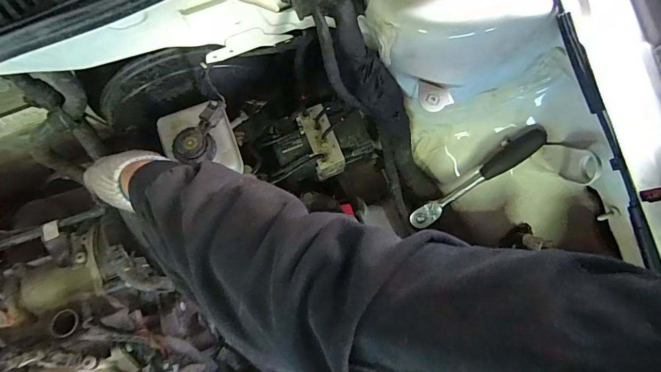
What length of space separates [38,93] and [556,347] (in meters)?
0.590

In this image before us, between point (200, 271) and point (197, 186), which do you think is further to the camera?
point (197, 186)

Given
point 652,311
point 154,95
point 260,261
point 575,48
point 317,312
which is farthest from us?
point 154,95

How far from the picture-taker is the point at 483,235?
555 millimetres

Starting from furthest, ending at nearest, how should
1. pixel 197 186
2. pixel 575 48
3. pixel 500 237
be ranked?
pixel 500 237
pixel 575 48
pixel 197 186

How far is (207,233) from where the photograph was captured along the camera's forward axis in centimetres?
25.8

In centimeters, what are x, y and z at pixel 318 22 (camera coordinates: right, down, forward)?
(-1.2, -16.3, 38.2)

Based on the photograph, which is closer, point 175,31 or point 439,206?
point 175,31

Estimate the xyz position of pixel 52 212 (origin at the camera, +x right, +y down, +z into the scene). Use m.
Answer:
(-0.494, 0.047, 0.683)

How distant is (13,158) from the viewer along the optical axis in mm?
687

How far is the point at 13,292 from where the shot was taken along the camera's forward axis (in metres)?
0.441

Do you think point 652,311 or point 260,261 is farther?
point 260,261

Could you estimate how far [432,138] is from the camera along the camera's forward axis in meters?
0.525

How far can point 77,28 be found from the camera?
304mm

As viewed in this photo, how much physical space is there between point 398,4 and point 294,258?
0.290 m

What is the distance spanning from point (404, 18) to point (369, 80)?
3.13 inches

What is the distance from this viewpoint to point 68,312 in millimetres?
459

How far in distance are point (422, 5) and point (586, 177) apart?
0.255 m

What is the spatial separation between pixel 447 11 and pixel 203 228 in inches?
11.93

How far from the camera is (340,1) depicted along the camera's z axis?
0.376 meters

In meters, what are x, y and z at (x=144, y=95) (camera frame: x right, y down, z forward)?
(-0.238, -0.115, 0.491)

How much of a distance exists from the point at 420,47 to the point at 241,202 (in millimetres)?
257

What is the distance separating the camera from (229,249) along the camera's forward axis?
236mm
